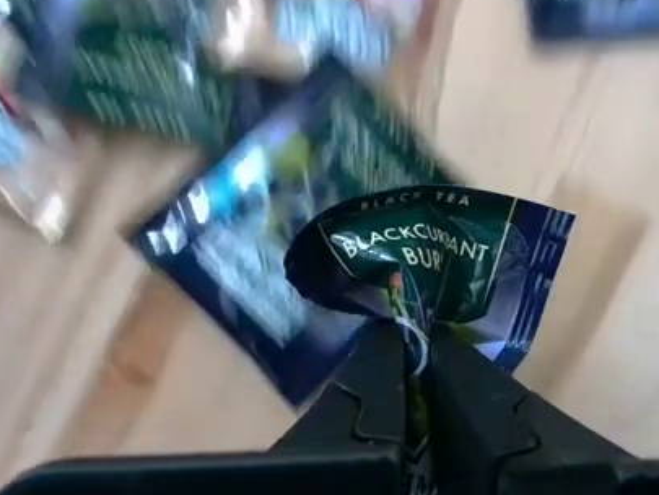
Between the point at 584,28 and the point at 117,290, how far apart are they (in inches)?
6.26

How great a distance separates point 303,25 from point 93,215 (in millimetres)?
80

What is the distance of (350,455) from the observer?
36 millimetres

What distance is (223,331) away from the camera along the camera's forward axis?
0.145 meters

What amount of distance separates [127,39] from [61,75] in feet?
0.066

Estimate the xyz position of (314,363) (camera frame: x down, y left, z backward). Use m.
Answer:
(0.031, 0.004, -0.142)

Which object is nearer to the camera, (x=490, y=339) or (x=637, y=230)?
(x=490, y=339)

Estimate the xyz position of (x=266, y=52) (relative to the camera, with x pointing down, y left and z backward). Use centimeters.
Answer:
(-5.6, 1.8, -15.5)

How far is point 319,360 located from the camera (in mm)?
142

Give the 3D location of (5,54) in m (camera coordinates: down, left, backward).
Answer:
(-0.053, 0.088, -0.154)

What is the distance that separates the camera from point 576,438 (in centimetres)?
6.0

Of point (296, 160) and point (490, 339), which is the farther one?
point (296, 160)

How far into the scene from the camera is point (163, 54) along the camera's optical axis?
151 mm

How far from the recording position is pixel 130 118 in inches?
5.84

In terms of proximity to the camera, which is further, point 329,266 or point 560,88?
point 560,88

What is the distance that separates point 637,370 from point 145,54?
0.167 metres

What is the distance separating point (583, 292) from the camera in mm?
150

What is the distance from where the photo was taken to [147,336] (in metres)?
0.146

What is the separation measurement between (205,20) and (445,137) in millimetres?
76

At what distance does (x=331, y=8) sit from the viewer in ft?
0.514
